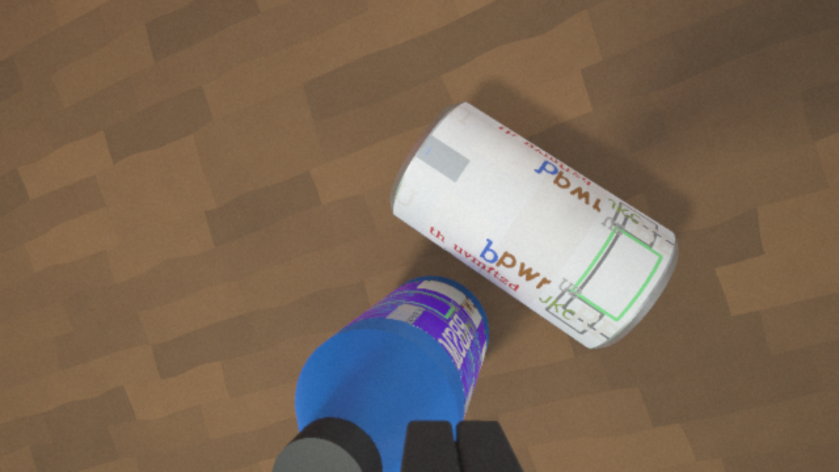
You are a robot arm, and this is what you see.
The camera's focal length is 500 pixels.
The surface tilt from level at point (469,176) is 11 degrees.
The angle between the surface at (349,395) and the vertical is 32 degrees.
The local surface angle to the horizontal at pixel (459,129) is 39 degrees.
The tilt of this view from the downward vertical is 15 degrees.
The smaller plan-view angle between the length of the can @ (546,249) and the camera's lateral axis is 33 degrees.
